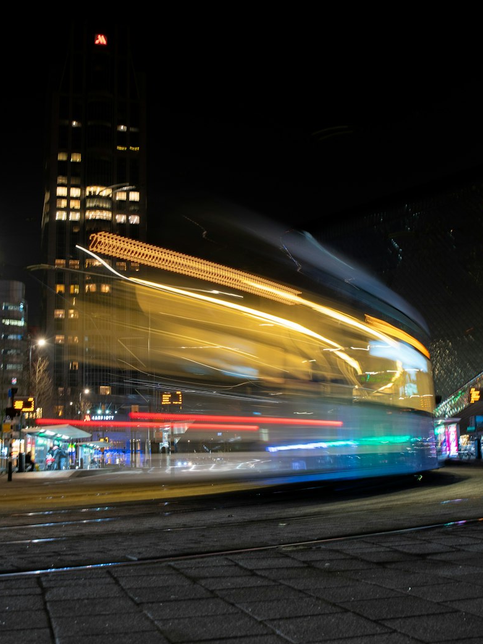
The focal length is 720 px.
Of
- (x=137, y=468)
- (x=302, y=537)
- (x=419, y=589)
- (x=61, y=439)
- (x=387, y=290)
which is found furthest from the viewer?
(x=61, y=439)

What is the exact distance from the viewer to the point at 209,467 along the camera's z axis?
54.0 ft

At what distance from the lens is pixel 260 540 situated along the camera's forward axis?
26.1 feet

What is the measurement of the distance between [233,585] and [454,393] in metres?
70.9

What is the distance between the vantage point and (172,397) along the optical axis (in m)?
14.5

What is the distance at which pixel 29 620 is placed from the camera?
14.1 feet

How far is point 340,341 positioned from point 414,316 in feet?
24.3

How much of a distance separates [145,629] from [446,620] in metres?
1.72

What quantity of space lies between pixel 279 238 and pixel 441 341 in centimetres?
6829

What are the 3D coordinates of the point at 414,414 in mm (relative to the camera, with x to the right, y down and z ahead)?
(4492, 2387, 18594)

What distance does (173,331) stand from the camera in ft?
44.0

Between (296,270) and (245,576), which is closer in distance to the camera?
(245,576)

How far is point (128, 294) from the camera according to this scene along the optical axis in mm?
13848

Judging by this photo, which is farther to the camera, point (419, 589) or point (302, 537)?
point (302, 537)

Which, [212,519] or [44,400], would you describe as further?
[44,400]

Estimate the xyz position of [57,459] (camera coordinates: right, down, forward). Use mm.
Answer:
(-9844, 7359, 38425)

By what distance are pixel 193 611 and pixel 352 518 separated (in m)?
5.79

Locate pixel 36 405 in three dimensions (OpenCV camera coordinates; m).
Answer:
(-14.75, 6.06, 51.88)

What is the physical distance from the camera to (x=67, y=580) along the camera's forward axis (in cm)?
564

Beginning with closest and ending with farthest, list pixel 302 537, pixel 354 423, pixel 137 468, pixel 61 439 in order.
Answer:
pixel 302 537 → pixel 354 423 → pixel 137 468 → pixel 61 439

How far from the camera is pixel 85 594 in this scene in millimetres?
5049

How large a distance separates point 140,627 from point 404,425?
14403 mm

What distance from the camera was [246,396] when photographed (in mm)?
13592
